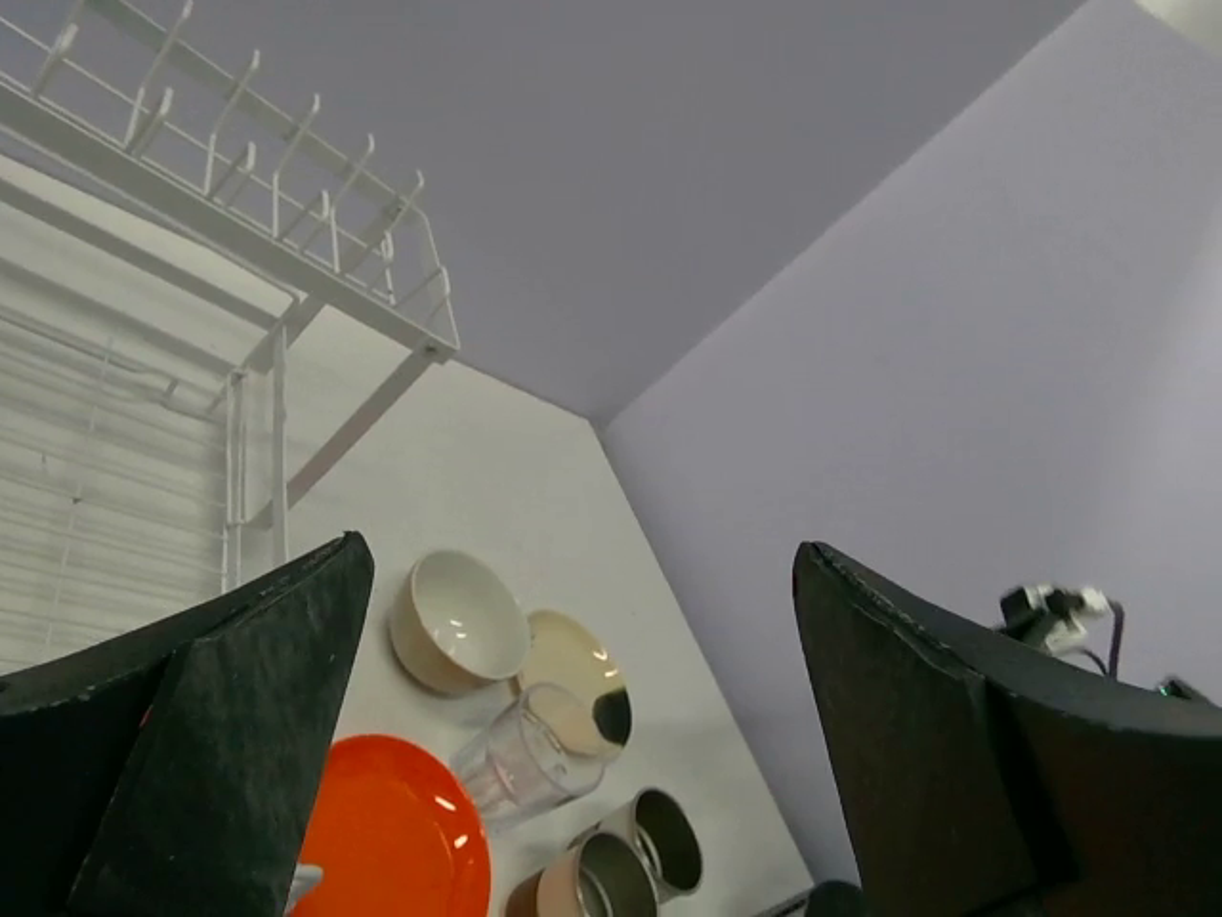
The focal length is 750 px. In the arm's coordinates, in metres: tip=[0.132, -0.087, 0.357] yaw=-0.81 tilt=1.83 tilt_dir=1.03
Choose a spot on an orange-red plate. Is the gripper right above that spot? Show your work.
Orange-red plate: at (396, 841)
Spot straight below the gripper: below the image
Offset right in the image ~ 0.156 m
Offset up in the image ~ 0.171 m
Image right, in the arm's axes = (cos(yaw), sin(yaw)) = (cos(-0.81), sin(-0.81)) = (0.689, -0.724)
Image up, in the arm's axes = (-sin(yaw), cos(yaw)) = (0.724, 0.689)
Move = offset right * image right + offset up * image up = 0.156 * (0.689, -0.724) + 0.171 * (0.724, 0.689) = (0.231, 0.005) m
Goal = tip + move = (0.132, -0.087) + (0.231, 0.005) = (0.363, -0.082) m
Length of the move = sqrt(0.231**2 + 0.005**2) = 0.231 m
Lined up (within 0.02 m)? 0.231 >= 0.02, so no
